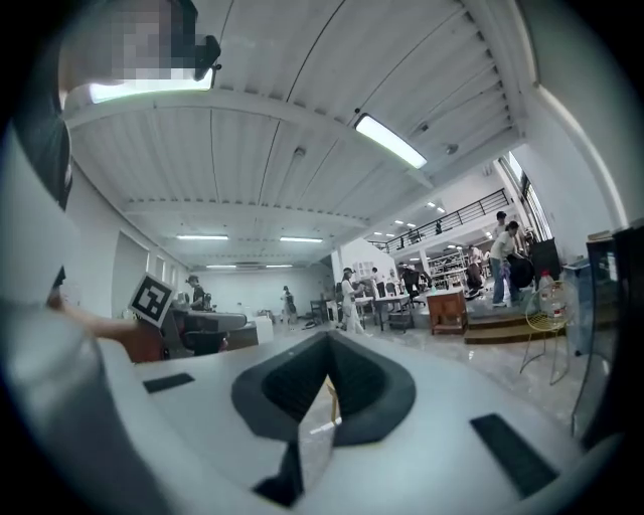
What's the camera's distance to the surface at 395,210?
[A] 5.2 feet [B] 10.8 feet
[B]
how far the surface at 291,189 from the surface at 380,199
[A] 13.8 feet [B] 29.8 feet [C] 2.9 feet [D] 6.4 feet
[D]
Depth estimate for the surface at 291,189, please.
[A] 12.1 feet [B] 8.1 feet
[B]
